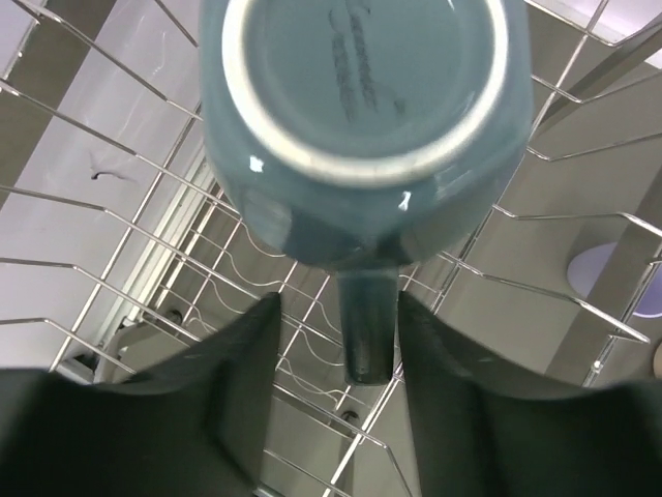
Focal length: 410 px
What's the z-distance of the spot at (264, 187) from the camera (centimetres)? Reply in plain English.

Close to 9.5cm.

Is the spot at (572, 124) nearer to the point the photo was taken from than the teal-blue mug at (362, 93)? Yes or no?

no

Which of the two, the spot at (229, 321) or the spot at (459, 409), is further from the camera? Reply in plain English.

The spot at (229, 321) sits farther back.

